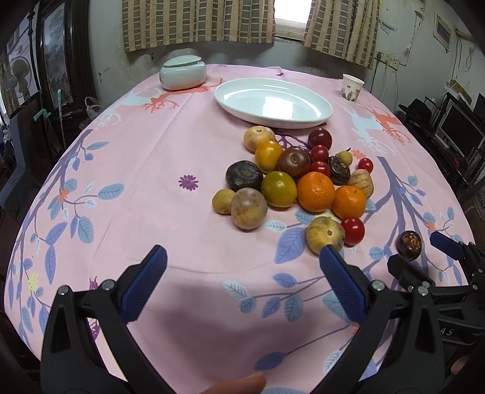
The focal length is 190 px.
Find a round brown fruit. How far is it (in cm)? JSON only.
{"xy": [248, 204], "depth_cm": 17.0}
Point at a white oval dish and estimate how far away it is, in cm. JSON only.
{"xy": [265, 101], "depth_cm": 38.4}
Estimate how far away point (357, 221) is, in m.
0.171
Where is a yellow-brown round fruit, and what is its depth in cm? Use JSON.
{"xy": [221, 201], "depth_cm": 19.6}
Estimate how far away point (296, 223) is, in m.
0.200
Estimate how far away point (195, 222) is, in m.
0.193
